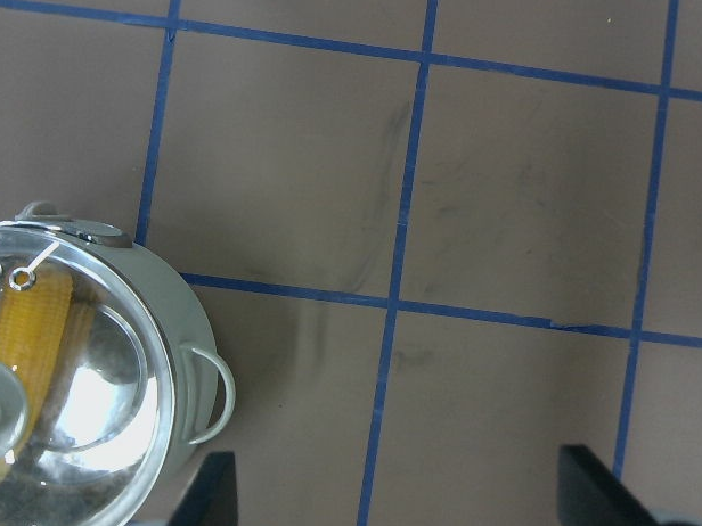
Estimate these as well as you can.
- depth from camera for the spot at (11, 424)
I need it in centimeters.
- 33.0 cm
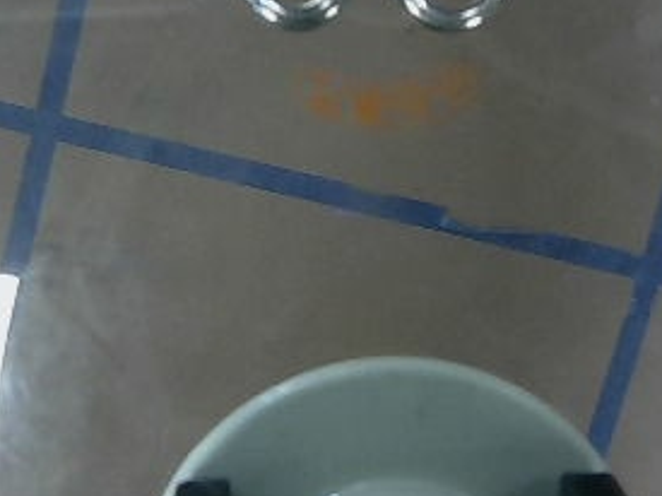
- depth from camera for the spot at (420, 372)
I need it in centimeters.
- 15.5 cm
